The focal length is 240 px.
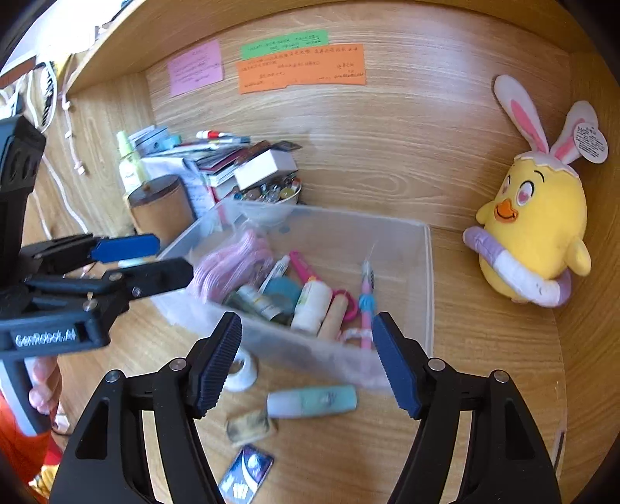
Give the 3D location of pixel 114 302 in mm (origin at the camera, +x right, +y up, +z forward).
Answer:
(-86, -20, 81)

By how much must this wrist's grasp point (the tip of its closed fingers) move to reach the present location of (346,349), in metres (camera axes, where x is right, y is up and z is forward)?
(0.024, -0.020, 0.008)

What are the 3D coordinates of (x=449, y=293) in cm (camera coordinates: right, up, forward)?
(17.2, -4.3, 24.6)

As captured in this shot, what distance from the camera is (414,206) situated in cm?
34.5

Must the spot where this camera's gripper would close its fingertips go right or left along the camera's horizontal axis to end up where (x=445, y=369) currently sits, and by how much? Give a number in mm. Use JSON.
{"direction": "right", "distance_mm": 48}

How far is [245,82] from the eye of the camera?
0.312 m

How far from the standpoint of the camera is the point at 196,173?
0.314 m

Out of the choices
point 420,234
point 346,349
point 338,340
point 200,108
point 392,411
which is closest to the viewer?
point 346,349

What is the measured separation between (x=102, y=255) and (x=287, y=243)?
229mm

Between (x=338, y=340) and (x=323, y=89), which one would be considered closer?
(x=338, y=340)

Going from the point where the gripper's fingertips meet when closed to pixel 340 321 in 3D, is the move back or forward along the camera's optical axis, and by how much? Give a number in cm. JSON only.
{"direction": "forward", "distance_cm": 8.6}

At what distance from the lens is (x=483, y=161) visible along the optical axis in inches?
9.86

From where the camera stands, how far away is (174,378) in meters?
0.062

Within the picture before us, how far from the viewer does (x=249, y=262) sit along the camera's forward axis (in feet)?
0.802

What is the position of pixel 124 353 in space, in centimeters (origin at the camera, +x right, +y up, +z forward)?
(-22.0, -11.8, 21.1)

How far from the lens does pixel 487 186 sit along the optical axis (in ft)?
0.883

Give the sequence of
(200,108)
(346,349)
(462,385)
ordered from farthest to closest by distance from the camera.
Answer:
(200,108)
(346,349)
(462,385)

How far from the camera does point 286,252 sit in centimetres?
32.8

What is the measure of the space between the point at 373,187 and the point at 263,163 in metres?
0.173

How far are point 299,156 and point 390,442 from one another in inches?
15.61

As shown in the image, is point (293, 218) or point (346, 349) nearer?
point (346, 349)

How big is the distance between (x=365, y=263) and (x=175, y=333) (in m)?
0.241

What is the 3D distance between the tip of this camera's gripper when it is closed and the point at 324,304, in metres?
0.089

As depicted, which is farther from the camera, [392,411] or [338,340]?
[338,340]

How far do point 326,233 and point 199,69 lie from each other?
0.390m

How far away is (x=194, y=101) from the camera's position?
362 mm

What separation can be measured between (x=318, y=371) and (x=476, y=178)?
331 mm
